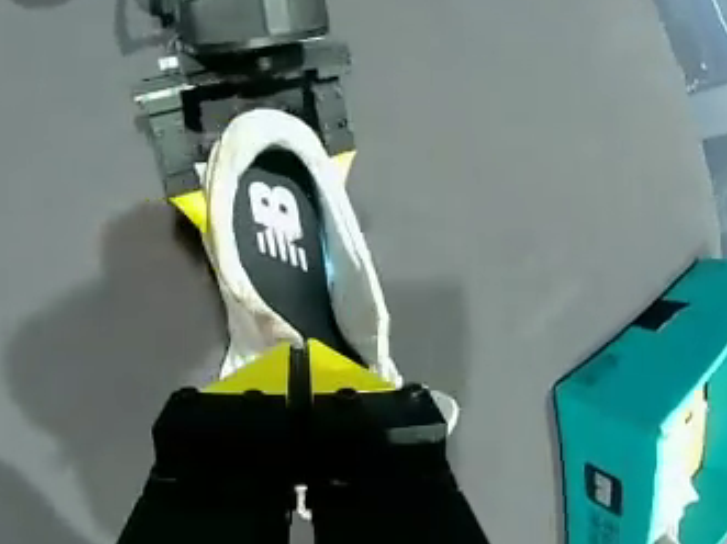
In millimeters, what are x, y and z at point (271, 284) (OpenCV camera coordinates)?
(-59, 8, 298)

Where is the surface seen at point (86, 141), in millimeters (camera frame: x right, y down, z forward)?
(-198, -87, 282)

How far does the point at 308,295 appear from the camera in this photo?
30.6 centimetres

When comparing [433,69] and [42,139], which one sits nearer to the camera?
[42,139]

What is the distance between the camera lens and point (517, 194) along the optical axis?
398mm

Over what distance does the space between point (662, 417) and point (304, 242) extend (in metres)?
0.32

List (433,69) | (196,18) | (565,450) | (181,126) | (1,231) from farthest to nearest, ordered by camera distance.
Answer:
(565,450)
(433,69)
(1,231)
(181,126)
(196,18)

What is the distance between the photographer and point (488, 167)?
0.39m

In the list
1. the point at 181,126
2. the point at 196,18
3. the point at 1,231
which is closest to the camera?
the point at 196,18

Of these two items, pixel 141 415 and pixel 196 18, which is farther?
pixel 141 415

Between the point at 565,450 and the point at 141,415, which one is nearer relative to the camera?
the point at 141,415

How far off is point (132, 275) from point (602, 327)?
0.45 meters

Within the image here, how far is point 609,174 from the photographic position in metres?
0.44

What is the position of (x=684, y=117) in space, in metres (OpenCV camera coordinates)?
(0.430, -0.172, 0.483)

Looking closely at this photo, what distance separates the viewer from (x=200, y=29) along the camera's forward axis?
16.9 centimetres

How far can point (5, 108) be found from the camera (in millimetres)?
256

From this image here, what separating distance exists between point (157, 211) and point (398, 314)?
20.0 centimetres

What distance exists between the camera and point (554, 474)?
0.45 metres

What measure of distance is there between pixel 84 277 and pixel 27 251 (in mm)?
49

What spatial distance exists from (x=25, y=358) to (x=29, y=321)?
0.03 meters

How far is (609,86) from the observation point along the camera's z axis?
43.1 centimetres

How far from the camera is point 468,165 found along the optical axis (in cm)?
37.9

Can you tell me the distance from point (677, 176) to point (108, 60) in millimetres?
621
